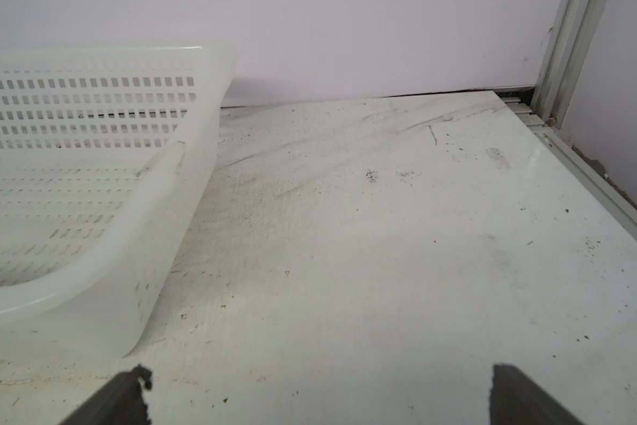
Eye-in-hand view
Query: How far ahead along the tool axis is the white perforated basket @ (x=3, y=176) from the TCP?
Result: Approx. 25.8 cm
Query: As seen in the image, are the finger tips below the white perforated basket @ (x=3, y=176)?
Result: Yes
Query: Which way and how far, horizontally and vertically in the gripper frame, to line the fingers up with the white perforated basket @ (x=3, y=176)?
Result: 30.8 cm left; 6.8 cm down
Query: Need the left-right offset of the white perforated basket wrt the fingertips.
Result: 30.8 cm left
